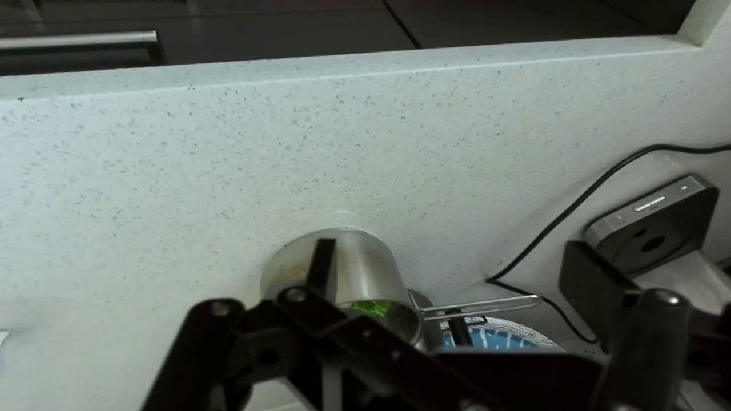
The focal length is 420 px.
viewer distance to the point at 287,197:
0.408 meters
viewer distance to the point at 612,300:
0.126 meters
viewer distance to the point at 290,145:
0.368 meters
